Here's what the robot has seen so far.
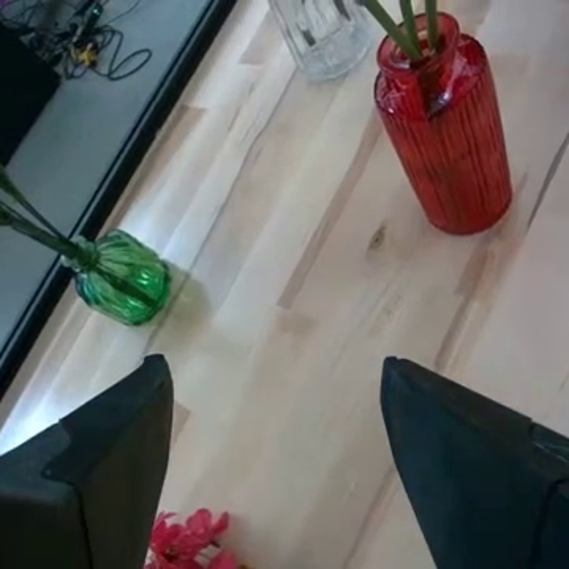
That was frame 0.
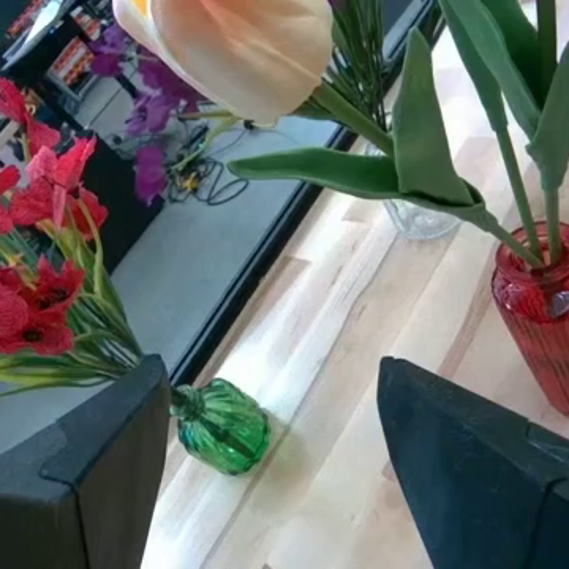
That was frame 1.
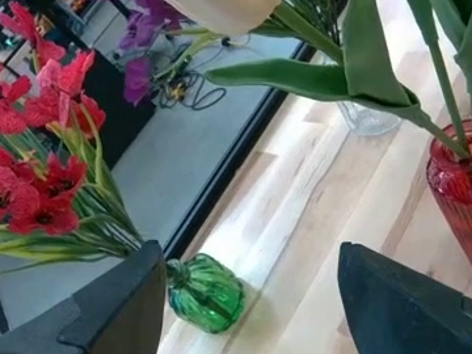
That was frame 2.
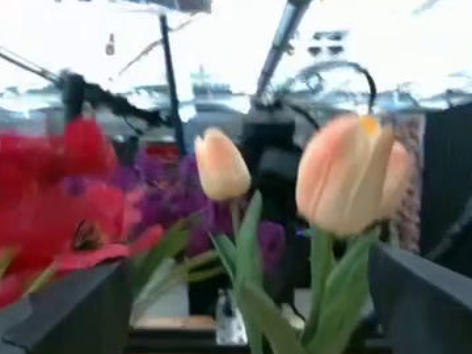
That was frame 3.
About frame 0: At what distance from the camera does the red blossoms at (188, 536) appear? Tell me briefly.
30.3 centimeters.
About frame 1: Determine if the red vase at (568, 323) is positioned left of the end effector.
No
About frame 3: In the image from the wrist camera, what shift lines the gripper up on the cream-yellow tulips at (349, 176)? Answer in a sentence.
Translate 3.9 centimeters right and 0.6 centimeters up.
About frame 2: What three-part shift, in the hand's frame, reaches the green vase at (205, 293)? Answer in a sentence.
Head 2.0 centimeters left, 18.1 centimeters down and 25.3 centimeters forward.
